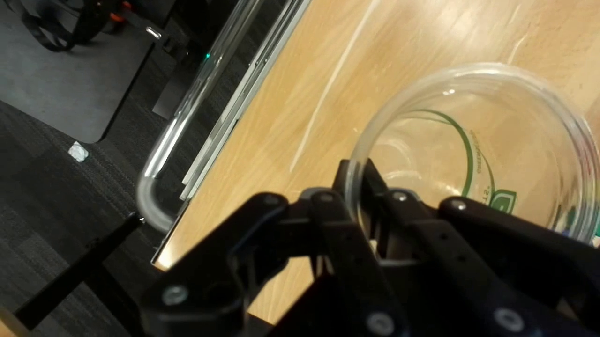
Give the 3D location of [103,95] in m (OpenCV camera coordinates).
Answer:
(-0.260, -0.099, 0.456)

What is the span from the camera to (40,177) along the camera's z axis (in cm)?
111.7

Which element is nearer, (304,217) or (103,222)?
(304,217)

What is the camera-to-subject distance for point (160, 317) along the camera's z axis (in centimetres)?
7.4

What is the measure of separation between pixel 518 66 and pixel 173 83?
0.979m

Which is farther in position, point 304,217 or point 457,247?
point 304,217

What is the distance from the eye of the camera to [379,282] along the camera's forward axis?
0.248ft

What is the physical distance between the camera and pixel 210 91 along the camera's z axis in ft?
1.228

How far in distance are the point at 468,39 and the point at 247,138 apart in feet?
0.867

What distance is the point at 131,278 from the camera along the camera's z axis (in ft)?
3.864

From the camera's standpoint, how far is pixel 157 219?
361mm

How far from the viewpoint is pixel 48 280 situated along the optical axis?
1.162 m

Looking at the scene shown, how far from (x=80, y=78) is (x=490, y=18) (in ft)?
1.642

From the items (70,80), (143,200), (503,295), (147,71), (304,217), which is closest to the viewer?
(503,295)

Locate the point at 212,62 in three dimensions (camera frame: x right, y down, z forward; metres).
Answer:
(-0.093, -0.113, 0.362)

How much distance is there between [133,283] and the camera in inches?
46.50

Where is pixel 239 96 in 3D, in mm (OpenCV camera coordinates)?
(-63, -76, 356)

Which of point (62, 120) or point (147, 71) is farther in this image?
point (147, 71)

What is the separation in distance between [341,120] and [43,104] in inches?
15.30

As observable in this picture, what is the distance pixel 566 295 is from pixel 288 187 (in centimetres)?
29.3

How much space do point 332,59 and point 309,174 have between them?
0.124 meters

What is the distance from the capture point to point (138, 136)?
1131mm

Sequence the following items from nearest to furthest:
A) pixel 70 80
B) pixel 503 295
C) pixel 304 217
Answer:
pixel 503 295, pixel 304 217, pixel 70 80
